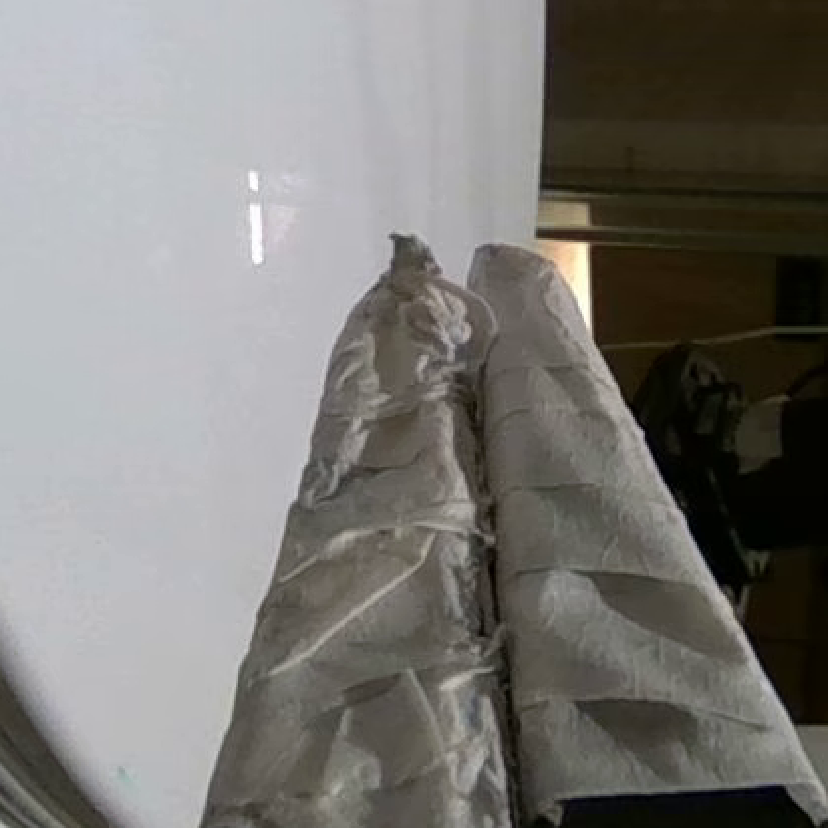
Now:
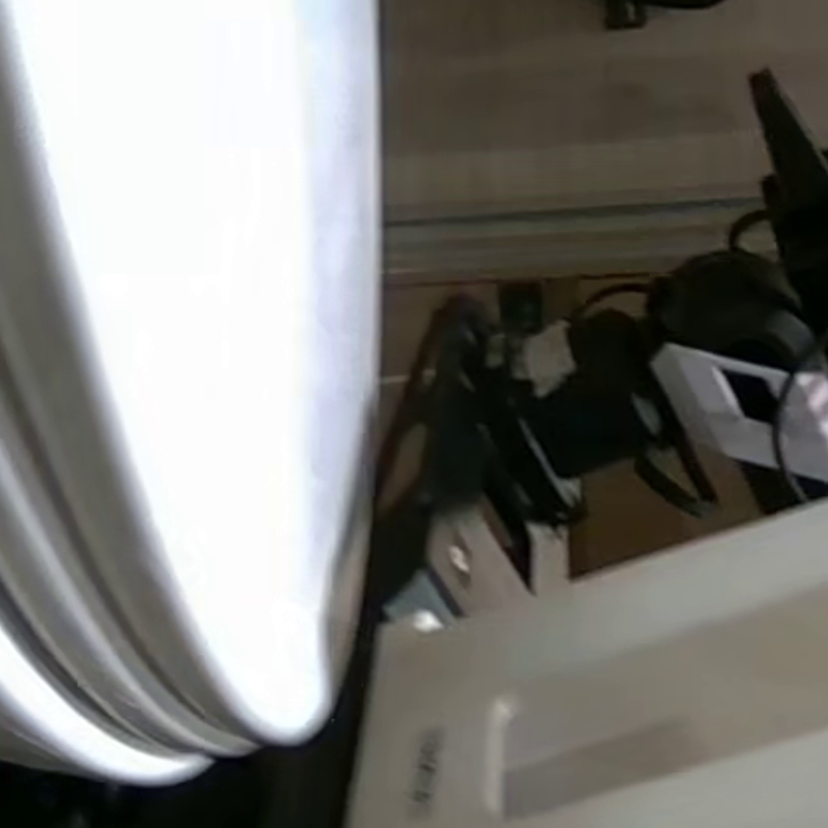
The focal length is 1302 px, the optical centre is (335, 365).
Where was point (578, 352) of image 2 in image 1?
[789, 438]
